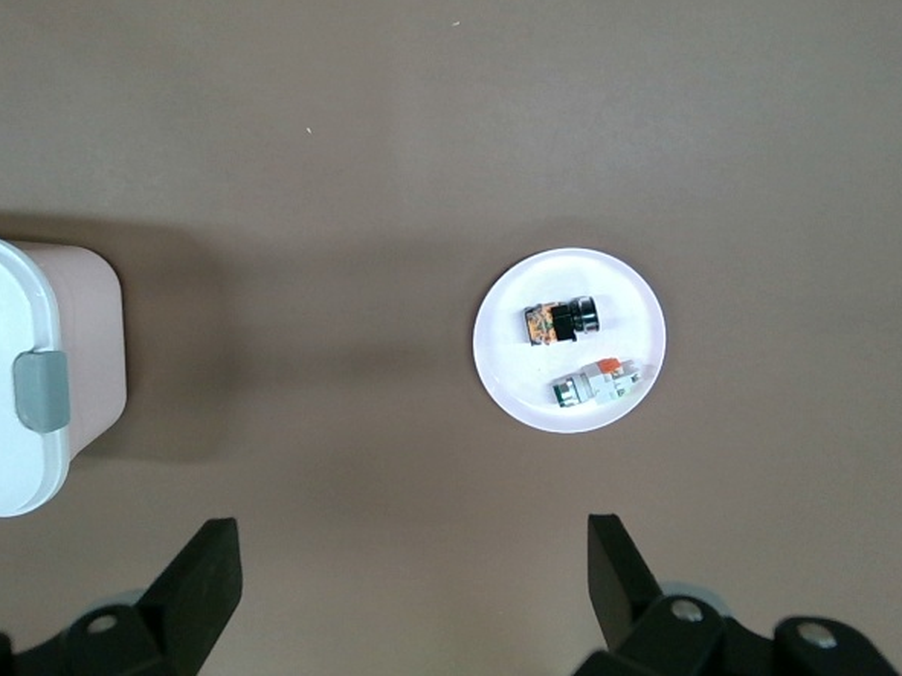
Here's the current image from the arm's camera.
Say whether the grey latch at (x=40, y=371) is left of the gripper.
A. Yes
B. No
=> A.
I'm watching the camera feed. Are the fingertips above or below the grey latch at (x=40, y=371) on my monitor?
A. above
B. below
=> B.
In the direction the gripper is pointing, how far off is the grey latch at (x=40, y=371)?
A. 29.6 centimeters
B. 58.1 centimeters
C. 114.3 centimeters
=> A.
